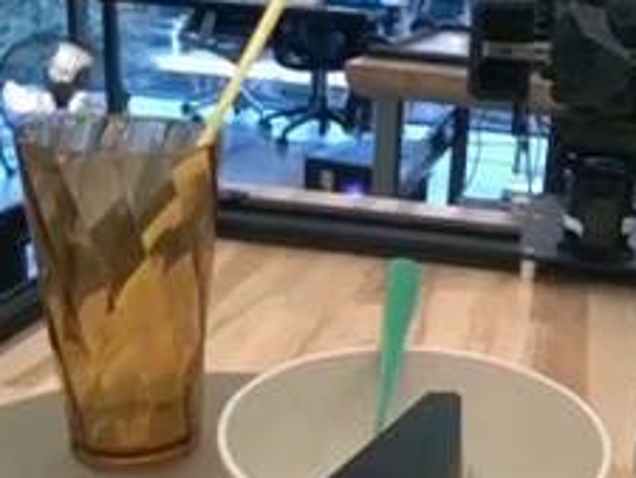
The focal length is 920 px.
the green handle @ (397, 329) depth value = 43.0 centimeters
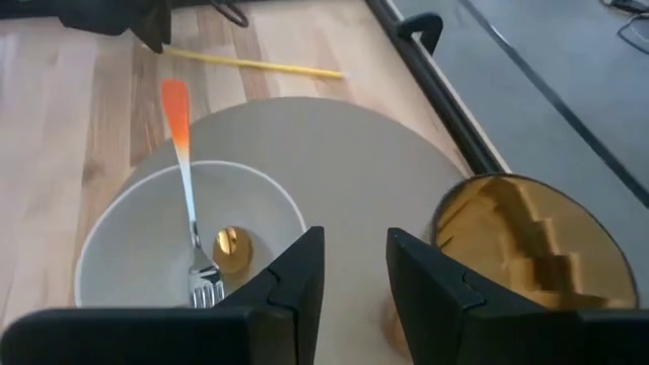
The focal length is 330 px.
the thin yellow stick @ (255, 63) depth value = 43.2 centimeters
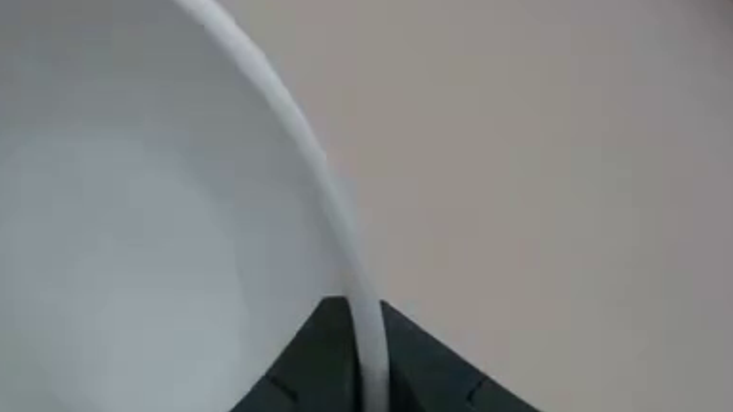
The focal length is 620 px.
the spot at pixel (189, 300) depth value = 12.1 centimeters
